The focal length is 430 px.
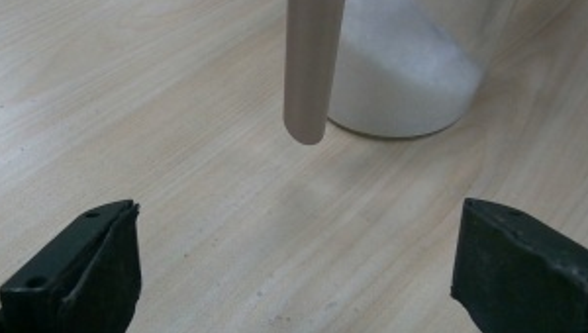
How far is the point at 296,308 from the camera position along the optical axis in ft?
0.46

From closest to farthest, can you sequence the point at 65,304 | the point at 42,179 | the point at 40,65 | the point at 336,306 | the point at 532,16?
the point at 65,304, the point at 336,306, the point at 42,179, the point at 40,65, the point at 532,16

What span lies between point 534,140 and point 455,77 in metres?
0.05

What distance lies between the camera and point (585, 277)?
0.07m

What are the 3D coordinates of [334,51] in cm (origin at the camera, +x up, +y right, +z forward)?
(3.5, 1.2, 13.3)

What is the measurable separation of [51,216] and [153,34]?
128mm

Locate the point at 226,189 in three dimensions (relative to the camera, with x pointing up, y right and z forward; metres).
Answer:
(-0.009, -0.028, 0.173)

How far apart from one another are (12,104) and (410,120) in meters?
0.19

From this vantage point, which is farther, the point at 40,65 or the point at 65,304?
the point at 40,65

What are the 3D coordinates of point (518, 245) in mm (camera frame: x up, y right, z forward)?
(-14, 40, 78)

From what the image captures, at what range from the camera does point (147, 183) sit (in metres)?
0.17

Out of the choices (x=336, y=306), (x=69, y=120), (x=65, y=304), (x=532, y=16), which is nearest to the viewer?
(x=65, y=304)

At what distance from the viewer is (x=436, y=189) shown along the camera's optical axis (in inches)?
6.91

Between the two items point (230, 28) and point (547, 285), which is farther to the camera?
point (230, 28)

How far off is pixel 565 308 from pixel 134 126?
0.584ft

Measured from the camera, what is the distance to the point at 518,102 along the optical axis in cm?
21.2

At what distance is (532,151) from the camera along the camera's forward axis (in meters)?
0.19

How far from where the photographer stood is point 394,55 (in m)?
0.16

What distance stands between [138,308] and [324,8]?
0.11m

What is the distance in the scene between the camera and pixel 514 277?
0.257ft

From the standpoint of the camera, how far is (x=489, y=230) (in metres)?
0.09

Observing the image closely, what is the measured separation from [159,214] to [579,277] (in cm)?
13.7

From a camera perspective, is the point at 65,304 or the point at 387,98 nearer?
the point at 65,304
